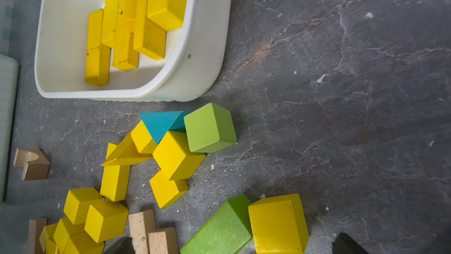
Query: Which side of the photo, bottom or top, should a crop start from so that the squat yellow block at pixel x=178, y=162 disappears before the green block at pixel x=224, y=234?
Result: Top.
Query: Cutting away the image from the bottom up, is the squat yellow block at pixel x=178, y=162 gone before the green block at pixel x=224, y=234?
Result: No.
Query: To open up the sideways distance to the squat yellow block at pixel x=178, y=162, should the arm shift left or right as seen by the wrist camera?
Result: Right.
